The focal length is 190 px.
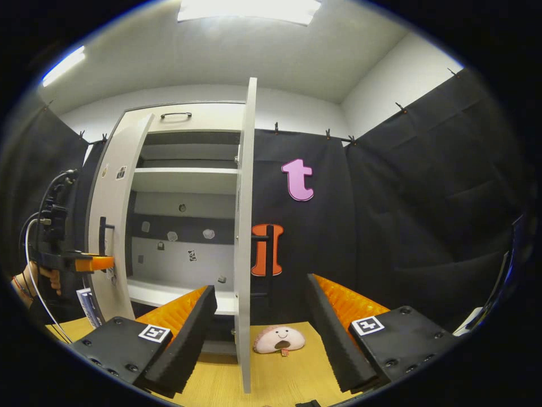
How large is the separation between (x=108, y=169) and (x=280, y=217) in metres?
0.855

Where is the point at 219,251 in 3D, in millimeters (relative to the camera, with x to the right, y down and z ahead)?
(-215, 231, 725)

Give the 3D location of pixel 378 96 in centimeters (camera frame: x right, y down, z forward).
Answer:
(109.9, -119.8, 126.0)

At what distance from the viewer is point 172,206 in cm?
72.2

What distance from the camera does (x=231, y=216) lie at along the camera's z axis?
0.772m

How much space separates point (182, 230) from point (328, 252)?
0.794 metres

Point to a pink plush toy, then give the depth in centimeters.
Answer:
[279,339], 53.4 centimeters

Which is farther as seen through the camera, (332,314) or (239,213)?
(239,213)

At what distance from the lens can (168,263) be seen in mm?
653

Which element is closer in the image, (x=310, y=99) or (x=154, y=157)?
(x=154, y=157)

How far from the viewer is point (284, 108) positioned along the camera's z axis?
1.731 m

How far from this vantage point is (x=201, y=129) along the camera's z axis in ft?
1.673

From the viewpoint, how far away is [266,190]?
1039 millimetres

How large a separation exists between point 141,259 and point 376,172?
1.396m

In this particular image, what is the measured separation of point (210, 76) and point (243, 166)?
223.3 cm

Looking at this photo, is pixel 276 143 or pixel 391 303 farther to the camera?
pixel 276 143

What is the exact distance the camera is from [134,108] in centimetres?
41.4

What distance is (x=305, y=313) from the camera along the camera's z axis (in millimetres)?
852
